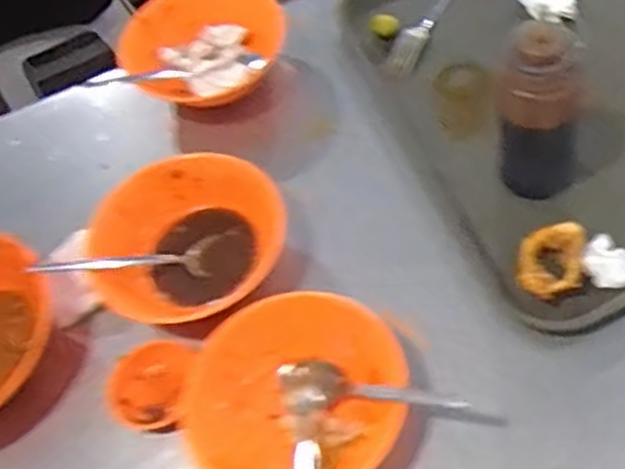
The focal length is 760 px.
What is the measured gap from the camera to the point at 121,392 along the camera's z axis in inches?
25.21

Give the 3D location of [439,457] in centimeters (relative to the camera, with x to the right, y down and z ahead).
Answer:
(9.8, 16.7, 57.1)

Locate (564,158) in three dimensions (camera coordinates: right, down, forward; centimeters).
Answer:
(22.1, -6.7, 63.6)

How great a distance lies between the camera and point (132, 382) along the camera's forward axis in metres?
0.640

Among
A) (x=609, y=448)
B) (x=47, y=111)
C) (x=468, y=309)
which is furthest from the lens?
(x=47, y=111)

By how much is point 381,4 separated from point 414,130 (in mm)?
169

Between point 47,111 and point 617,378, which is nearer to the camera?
point 617,378

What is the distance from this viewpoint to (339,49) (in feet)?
2.558

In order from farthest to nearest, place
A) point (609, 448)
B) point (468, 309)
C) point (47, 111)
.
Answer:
point (47, 111) > point (468, 309) > point (609, 448)

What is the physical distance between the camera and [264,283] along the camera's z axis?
0.637 m

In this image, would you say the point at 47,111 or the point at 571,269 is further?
the point at 47,111

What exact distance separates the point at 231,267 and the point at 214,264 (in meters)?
0.015

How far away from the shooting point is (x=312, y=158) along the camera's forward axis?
0.743 m

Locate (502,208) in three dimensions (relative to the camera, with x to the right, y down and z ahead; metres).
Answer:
(0.169, -0.023, 0.655)

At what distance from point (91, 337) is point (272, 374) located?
0.168m

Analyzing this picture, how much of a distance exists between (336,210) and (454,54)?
0.671 feet

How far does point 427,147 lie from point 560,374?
25.0cm

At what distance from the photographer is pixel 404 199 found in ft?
2.273

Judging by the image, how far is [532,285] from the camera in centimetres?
59.0

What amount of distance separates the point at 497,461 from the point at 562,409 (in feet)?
0.208

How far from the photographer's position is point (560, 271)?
59.0 centimetres

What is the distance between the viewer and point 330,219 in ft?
2.319

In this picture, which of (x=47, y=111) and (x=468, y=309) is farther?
(x=47, y=111)
